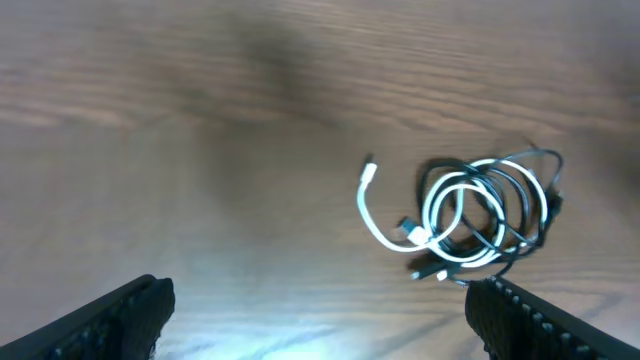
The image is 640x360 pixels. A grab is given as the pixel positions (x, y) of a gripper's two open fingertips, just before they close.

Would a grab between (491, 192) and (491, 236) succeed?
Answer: No

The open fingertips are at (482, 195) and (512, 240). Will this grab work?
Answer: No

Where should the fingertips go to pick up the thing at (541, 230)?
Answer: [[472, 216], [509, 211]]

